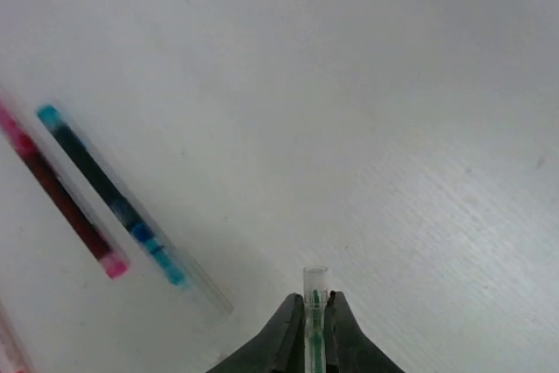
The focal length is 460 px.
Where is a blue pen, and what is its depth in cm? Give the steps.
Position in the image: (50, 118)
Edge pixels: (42, 107), (182, 285)
Apparent span = sqrt((182 - 42)^2 + (285 - 107)^2) = 226 px
True span: about 11.5 cm
Depth = focal length * true span / apparent span = 460 * 11.5 / 226 = 23.4 cm
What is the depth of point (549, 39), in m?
0.233
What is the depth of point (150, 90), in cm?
23.3
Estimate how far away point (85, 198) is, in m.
0.235
